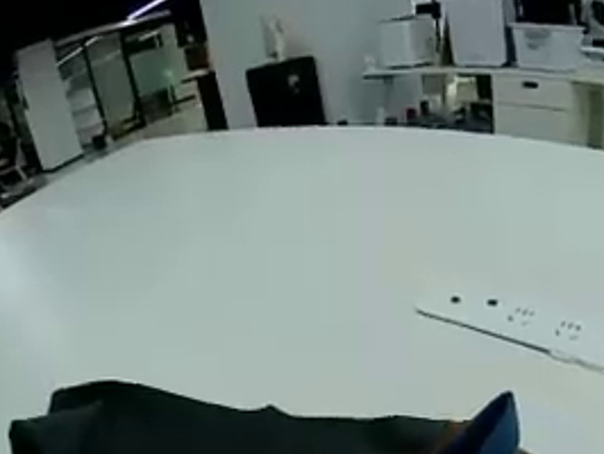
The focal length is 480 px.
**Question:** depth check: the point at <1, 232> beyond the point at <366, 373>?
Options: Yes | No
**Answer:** Yes

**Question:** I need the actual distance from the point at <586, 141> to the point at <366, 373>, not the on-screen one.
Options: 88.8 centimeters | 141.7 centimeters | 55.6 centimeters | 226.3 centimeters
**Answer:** 226.3 centimeters

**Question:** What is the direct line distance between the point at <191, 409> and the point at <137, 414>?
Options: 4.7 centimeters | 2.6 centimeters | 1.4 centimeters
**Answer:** 4.7 centimeters

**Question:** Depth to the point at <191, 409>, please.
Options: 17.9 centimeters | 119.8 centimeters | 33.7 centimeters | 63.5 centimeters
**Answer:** 33.7 centimeters

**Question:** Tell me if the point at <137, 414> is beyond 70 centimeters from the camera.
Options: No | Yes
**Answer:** No

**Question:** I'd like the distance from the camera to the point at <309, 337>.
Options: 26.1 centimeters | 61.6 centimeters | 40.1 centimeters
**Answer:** 40.1 centimeters

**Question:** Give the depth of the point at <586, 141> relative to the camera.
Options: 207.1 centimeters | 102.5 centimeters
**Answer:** 207.1 centimeters

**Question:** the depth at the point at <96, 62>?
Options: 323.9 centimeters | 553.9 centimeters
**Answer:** 553.9 centimeters

